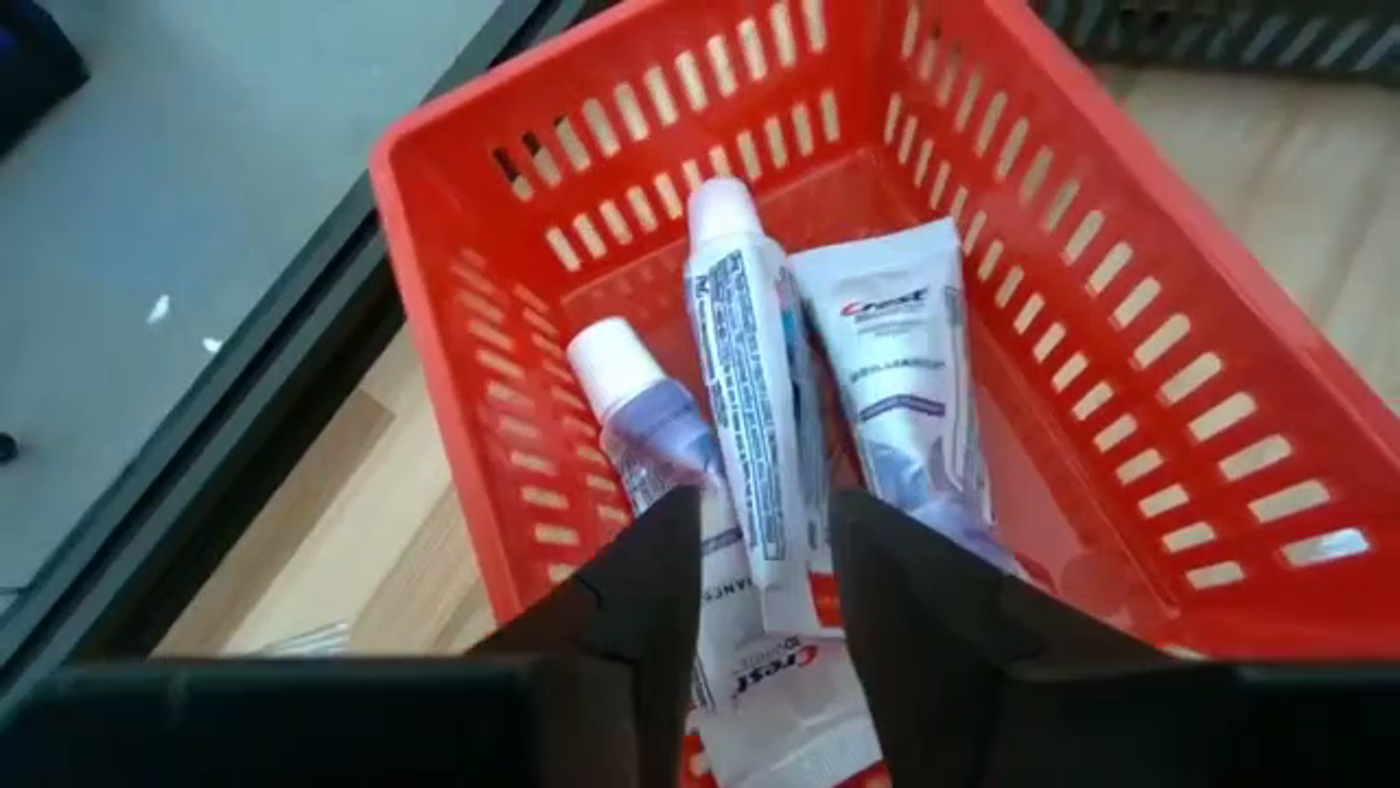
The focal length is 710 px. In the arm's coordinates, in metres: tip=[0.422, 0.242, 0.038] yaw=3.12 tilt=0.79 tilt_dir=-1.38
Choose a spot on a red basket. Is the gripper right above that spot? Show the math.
Red basket: pixel (1138, 329)
Going straight down, the gripper lands at: (784, 547)
Gap right in the picture ≈ 0.059 m
Gap up in the picture ≈ 0.028 m
Picture right, in the arm's axes = (cos(yaw), sin(yaw)) = (cos(3.12), sin(3.12)) = (-1.000, 0.022)
Picture up, in the arm's axes = (-sin(yaw), cos(yaw)) = (-0.022, -1.000)
Move = gap right · picture right + gap up · picture up = 0.059 · (-1.000, 0.022) + 0.028 · (-0.022, -1.000) = (-0.060, -0.027) m
Target = tip + move = (0.422, 0.242) + (-0.060, -0.027) = (0.362, 0.215) m
Distance to move = √((-0.060)² + (-0.027)²) = 0.066 m
Lined up (within 0.02 m)? 0.066 ≥ 0.02, so no
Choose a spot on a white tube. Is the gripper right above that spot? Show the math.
White tube: pixel (744, 371)
Going straight down, the gripper lands at: (784, 547)
Gap right in the picture ≈ -0.006 m
Gap up in the picture ≈ 0.032 m
Picture right, in the arm's axes = (cos(yaw), sin(yaw)) = (cos(3.12), sin(3.12)) = (-1.000, 0.022)
Picture up, in the arm's axes = (-sin(yaw), cos(yaw)) = (-0.022, -1.000)
Move = gap right · picture right + gap up · picture up = -0.006 · (-1.000, 0.022) + 0.032 · (-0.022, -1.000) = (0.005, -0.032) m
Target = tip + move = (0.422, 0.242) + (0.005, -0.032) = (0.427, 0.210) m
Distance to move = √(0.005² + (-0.032)²) = 0.032 m
Lined up (within 0.02 m)? 0.032 ≥ 0.02, so no
